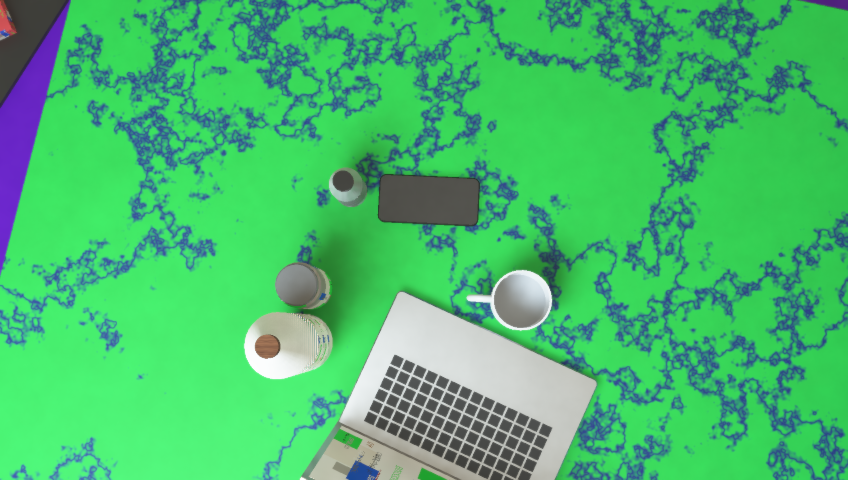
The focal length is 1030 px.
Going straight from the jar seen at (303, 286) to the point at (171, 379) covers thirty-one centimetres.
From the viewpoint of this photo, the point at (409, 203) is one hundred sixty centimetres away.
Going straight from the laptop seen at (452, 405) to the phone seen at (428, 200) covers thirty-two centimetres.
